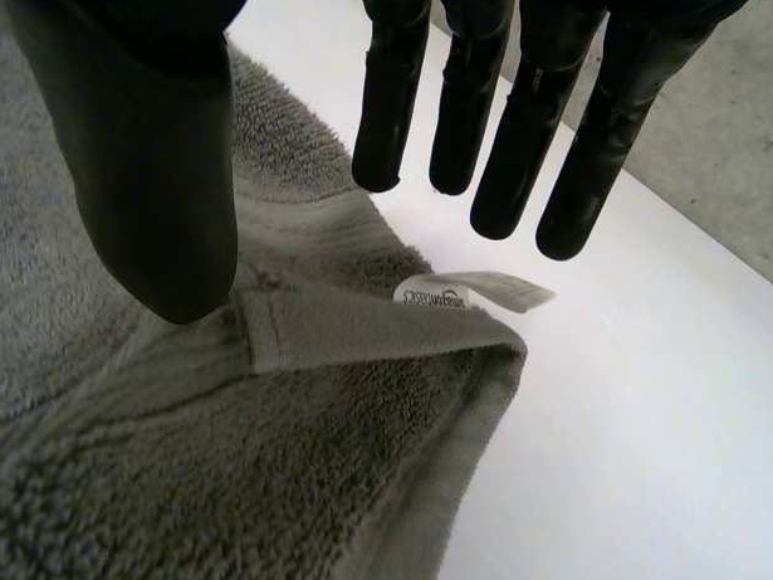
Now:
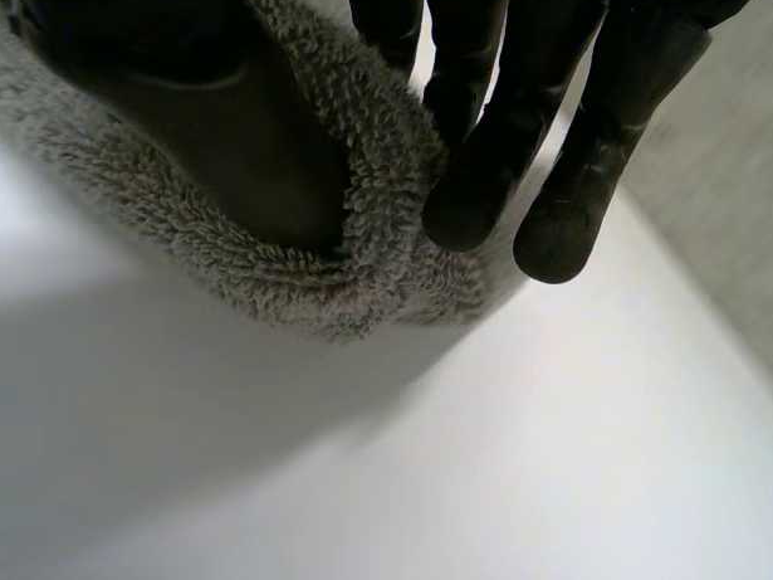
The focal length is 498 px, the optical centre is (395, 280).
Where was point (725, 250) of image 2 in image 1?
[715, 129]
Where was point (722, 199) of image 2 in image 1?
[697, 78]
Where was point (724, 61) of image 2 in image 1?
out of view
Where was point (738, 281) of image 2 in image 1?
[736, 156]
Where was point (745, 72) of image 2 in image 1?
out of view
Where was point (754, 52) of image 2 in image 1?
out of view
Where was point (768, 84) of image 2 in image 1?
out of view
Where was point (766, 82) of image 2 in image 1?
out of view
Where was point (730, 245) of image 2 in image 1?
[719, 122]
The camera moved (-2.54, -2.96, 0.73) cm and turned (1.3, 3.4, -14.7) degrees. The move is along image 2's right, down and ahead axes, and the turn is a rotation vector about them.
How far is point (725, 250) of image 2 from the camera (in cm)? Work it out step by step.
In image 1: (715, 129)
Lens distortion: small
Without the rotation = (715, 129) rotated by (-1.3, -3.4, 14.7) degrees = (698, 225)
Parallax in x = 698 - 725 = -27 px
Pixels from centre = 698 - 395 = 303 px
Depth = (focal length × move right - pixels from centre × move ahead) / parallax = (498 × (-2.54) - 303 × 0.73) / (-27) = (-1264.92 - 221.19) / (-27) = -1486.11 / (-27) = 55.0 cm
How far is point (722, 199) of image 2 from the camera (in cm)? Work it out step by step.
In image 1: (697, 78)
Lens distortion: small
Without the rotation = (697, 78) rotated by (-1.3, -3.4, 14.7) degrees = (694, 174)
Parallax in x = 694 - 722 = -28 px
Pixels from centre = 694 - 395 = 299 px
Depth = (focal length × move right - pixels from centre × move ahead) / parallax = (498 × (-2.54) - 299 × 0.73) / (-28) = (-1264.92 - 218.27) / (-28) = -1483.19 / (-28) = 53.0 cm
